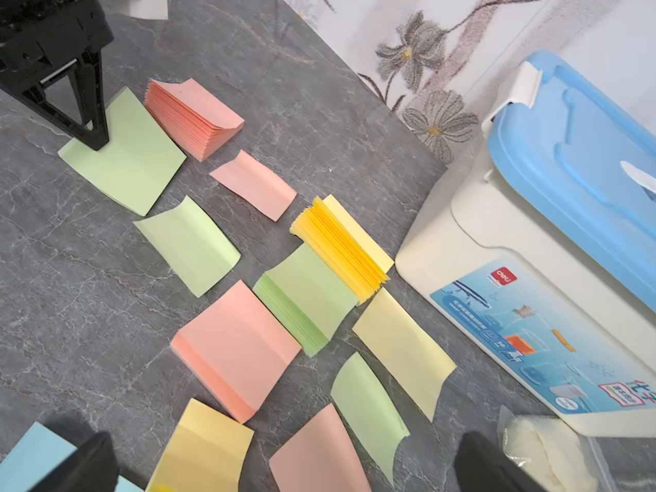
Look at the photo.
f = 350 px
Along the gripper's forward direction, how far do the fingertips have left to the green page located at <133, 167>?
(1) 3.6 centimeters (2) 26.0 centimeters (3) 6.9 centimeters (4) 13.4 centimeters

(2)

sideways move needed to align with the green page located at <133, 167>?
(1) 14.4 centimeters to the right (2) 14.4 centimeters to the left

(2)

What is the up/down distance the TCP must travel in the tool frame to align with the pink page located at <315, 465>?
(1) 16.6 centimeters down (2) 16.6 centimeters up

(1)

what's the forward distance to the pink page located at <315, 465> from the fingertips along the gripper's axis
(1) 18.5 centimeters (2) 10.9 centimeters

(2)

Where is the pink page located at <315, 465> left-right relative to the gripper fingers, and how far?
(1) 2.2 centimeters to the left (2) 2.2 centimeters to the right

(2)

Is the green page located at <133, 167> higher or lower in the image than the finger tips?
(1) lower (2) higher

(2)

